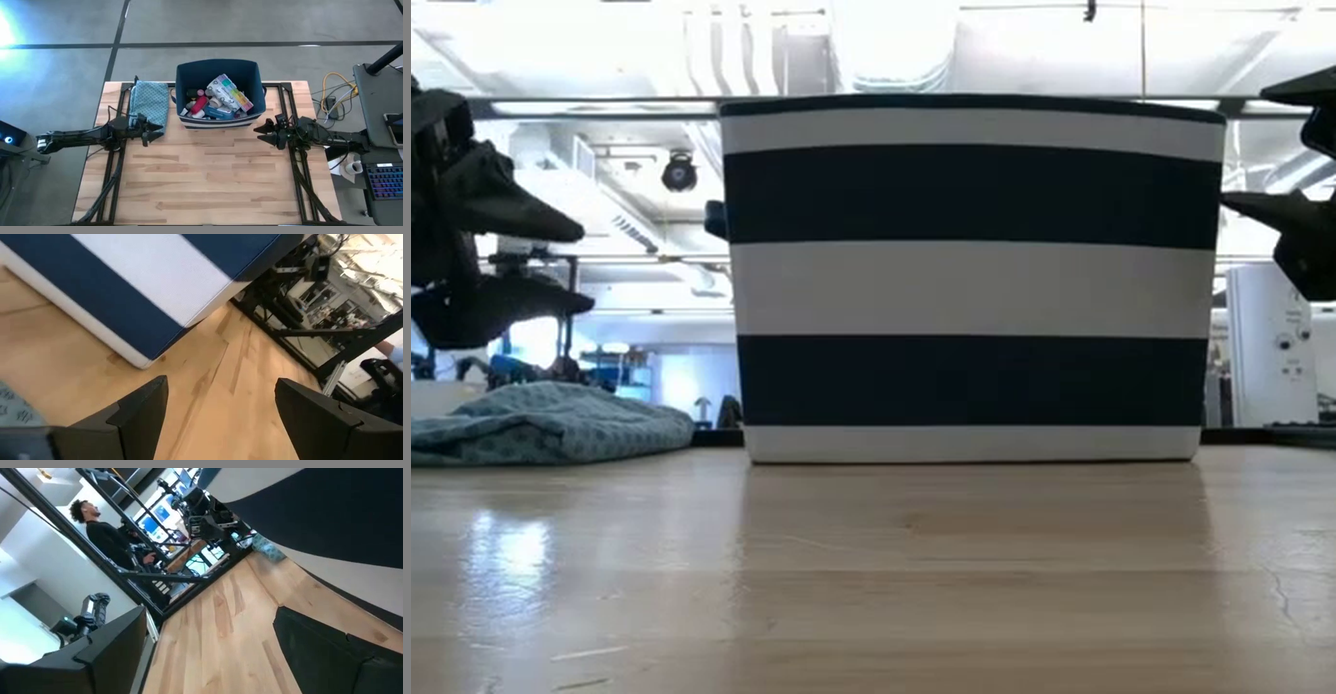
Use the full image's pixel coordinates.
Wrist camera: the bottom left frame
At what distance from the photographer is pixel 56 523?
2.138ft

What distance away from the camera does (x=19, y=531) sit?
10.904ft

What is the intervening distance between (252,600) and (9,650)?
11.349 ft

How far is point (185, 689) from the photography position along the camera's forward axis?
0.425 meters

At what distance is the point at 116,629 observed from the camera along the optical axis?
78 mm

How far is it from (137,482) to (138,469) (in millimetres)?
177

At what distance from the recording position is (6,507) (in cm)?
308.1

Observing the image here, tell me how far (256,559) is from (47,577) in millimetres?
3851

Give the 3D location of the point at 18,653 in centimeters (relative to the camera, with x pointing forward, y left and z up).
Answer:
(278.5, 233.8, -92.9)

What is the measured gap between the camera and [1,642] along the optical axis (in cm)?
271.7

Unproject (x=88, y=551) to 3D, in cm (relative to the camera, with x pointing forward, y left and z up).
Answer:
(69.9, 35.5, 9.4)

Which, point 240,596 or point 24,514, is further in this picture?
point 24,514

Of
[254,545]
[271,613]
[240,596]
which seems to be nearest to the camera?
[271,613]

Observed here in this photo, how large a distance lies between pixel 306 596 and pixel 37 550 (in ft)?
13.389

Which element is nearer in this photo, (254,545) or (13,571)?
(254,545)

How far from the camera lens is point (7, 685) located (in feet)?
0.112

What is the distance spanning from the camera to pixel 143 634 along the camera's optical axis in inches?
4.00

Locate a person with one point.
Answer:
(110, 526)
